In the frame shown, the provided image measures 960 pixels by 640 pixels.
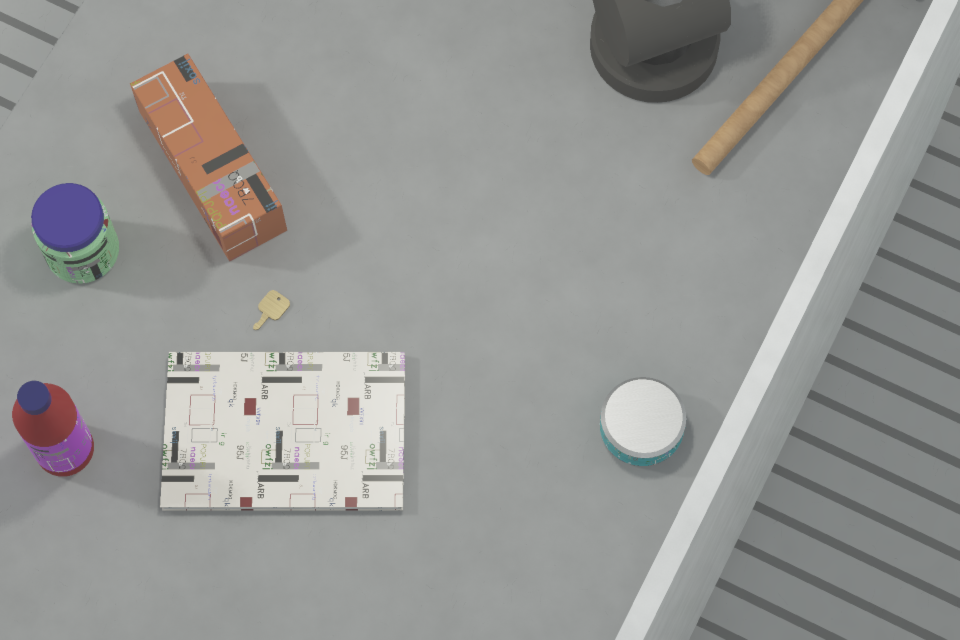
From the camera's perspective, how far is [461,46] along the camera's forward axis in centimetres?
238.8

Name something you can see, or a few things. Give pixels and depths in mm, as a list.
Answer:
- bottle (52,428): 2105 mm
- key (272,307): 2277 mm

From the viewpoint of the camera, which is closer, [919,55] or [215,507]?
[919,55]

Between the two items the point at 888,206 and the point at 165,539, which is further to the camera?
the point at 888,206

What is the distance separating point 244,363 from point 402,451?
18.7 cm

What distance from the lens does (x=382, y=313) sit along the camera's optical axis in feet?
7.469

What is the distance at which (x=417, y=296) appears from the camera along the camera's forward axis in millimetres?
2283

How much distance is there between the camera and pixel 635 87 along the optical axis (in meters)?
2.333

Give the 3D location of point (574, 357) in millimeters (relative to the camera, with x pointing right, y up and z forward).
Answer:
(96, -38, 2257)

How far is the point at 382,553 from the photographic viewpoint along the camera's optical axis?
86.00 inches

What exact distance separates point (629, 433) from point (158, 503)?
1.555 feet

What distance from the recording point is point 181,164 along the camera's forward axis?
2267 millimetres

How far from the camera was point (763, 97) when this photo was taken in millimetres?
2334

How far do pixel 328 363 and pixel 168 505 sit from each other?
0.706 ft

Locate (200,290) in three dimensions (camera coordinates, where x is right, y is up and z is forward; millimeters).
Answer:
(-289, 31, 2288)

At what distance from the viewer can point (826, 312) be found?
2.339 metres

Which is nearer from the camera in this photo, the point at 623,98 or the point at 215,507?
the point at 215,507

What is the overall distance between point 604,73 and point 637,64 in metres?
0.038
